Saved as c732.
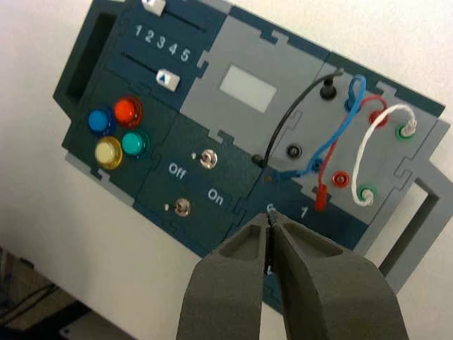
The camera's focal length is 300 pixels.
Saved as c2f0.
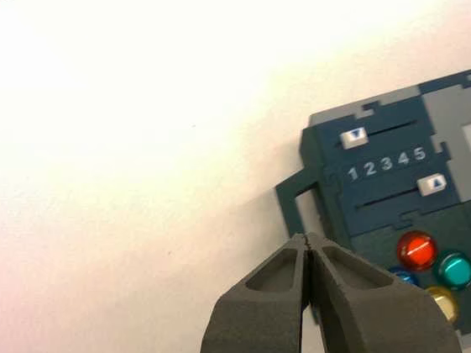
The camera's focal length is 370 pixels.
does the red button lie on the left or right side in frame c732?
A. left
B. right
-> A.
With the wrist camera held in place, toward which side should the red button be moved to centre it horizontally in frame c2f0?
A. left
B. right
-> A.
